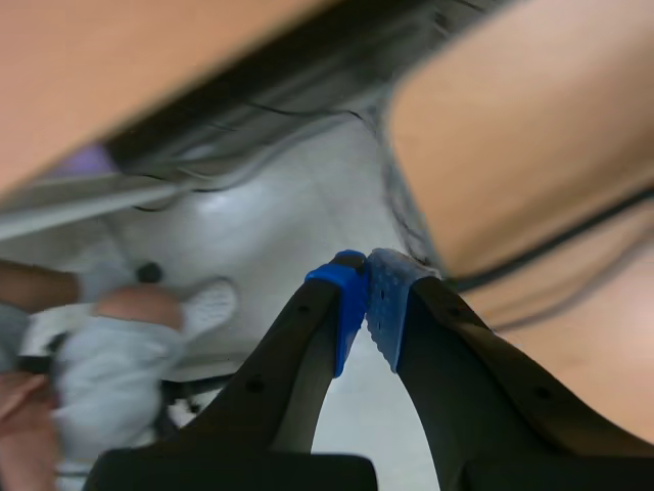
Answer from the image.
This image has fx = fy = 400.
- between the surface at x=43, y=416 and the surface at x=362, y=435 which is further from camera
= surface at x=362, y=435
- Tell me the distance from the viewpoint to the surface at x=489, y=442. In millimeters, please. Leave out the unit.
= 70
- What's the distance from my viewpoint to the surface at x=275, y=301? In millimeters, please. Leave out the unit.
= 1171
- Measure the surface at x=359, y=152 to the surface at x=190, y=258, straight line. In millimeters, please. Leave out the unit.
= 561
